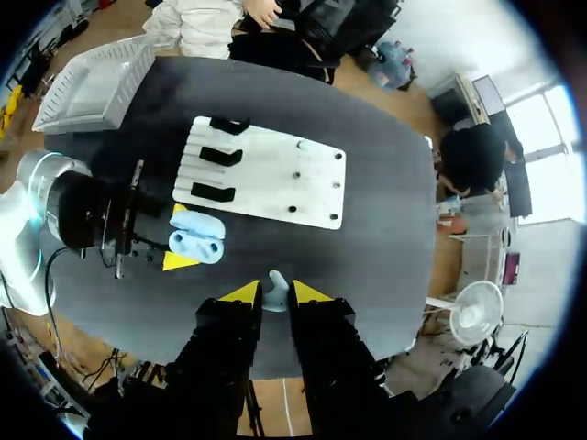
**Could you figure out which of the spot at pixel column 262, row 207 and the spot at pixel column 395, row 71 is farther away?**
The spot at pixel column 395, row 71 is further away.

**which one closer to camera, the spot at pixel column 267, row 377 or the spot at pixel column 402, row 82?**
The spot at pixel column 267, row 377 is closer.

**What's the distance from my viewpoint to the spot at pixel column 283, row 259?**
Its depth is about 12.7 inches.

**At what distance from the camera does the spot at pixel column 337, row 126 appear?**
14.9 inches from the camera.

